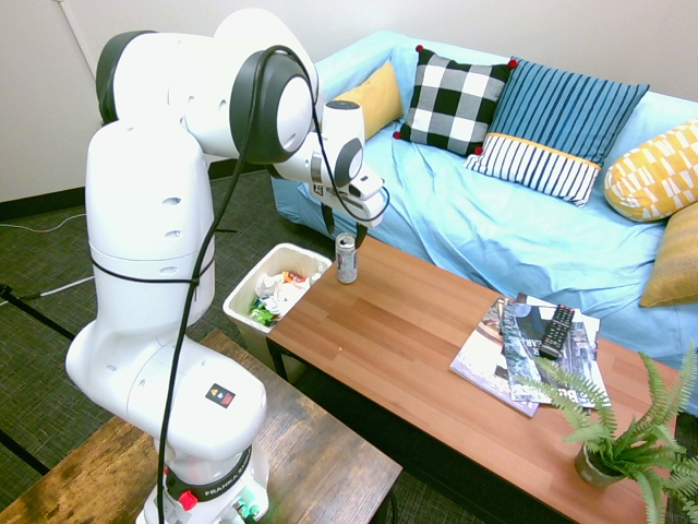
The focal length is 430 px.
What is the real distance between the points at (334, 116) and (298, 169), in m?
0.120
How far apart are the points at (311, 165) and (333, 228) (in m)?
0.309
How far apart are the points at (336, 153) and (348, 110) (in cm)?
9.6
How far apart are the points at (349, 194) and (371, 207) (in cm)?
5.5
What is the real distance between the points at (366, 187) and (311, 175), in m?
0.142
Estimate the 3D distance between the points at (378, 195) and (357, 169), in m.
0.109
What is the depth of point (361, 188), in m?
0.891
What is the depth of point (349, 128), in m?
0.809
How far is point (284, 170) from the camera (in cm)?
81.4
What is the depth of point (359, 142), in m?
0.822
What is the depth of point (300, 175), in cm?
80.9
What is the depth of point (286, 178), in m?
0.834
